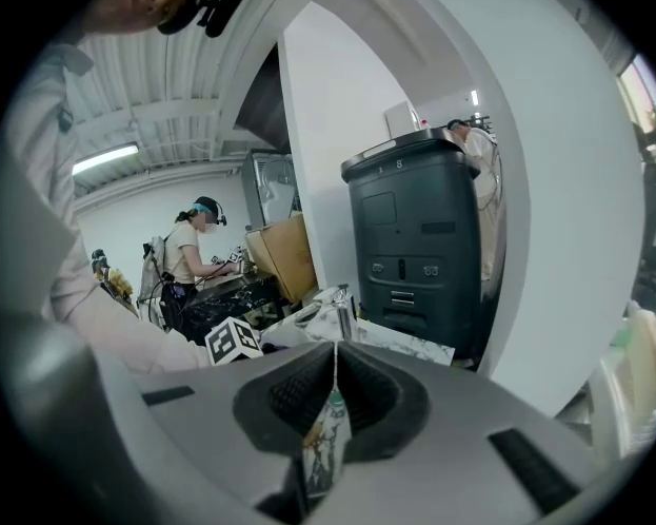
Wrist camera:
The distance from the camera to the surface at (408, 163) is 469 millimeters.
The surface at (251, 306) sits 801 millimeters from the camera.
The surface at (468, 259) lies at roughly 442 millimeters from the camera.
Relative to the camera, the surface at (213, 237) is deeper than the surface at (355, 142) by 1724 millimeters.
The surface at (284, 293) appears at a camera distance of 910 millimeters.
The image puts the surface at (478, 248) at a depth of 440 millimeters.
